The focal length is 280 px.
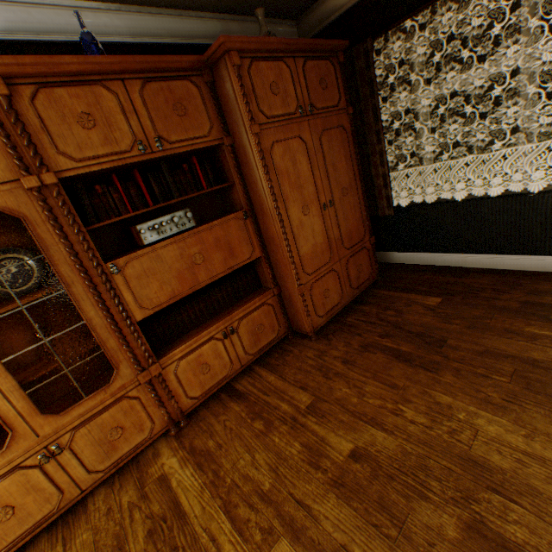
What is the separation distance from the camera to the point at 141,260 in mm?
1972

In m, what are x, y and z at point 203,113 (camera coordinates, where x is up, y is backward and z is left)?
(1.27, -2.16, 0.57)

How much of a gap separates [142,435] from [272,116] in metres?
2.70

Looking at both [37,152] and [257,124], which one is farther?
[257,124]

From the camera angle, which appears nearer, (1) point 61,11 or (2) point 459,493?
(2) point 459,493

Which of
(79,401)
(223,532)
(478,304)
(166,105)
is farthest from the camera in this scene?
(478,304)

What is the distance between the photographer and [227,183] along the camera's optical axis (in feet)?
8.30

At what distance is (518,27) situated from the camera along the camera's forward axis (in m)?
2.28

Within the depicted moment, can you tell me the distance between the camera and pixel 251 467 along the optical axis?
1.78 m

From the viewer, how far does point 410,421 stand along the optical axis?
1.75m

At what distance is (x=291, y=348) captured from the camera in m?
2.81

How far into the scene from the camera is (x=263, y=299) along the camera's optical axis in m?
2.71

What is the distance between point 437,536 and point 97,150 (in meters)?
2.75

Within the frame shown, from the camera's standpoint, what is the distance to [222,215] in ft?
8.57

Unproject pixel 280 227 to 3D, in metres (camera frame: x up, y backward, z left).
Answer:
(0.43, -2.42, -0.04)

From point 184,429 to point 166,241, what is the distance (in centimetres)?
151

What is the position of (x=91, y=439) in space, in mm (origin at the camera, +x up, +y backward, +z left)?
(-1111, -1876, 1252)

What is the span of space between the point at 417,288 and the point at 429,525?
231cm

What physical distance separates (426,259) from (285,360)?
7.59 ft

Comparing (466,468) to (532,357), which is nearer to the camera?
(466,468)

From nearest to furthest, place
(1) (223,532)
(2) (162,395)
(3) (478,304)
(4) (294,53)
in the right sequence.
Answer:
(1) (223,532) < (2) (162,395) < (4) (294,53) < (3) (478,304)

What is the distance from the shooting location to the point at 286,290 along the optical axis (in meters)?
2.75

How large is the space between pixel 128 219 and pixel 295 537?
7.64 feet
